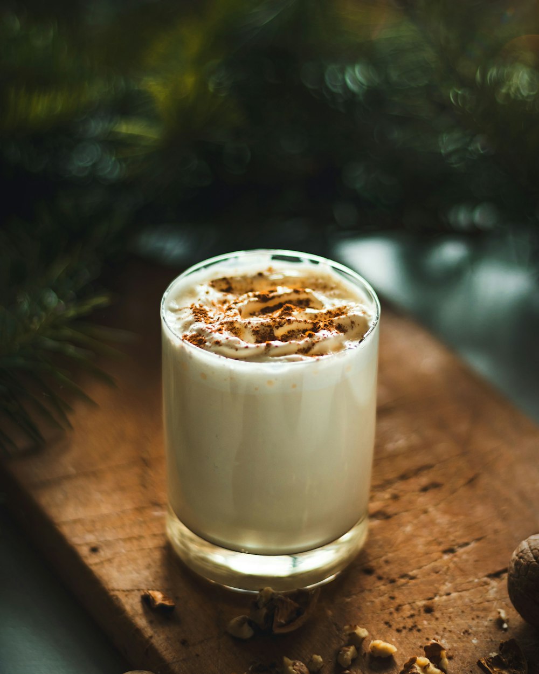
What is the depth value of the foam swirl? [centimeters] Tell me briefly.
Answer:
About 41 cm.
Range to the walnut at (283, 609)? [centimeters] Answer in a sentence.
Answer:
The camera is 41 cm from the walnut at (283, 609).
Width of the clear glass tumbler please. [centimeters] Answer in a sentence.
Answer:
That'd be about 7 cm.
How long is the foam swirl from one end to the other? [centimeters] Tell me briefly.
Answer:
Probably 7 cm.
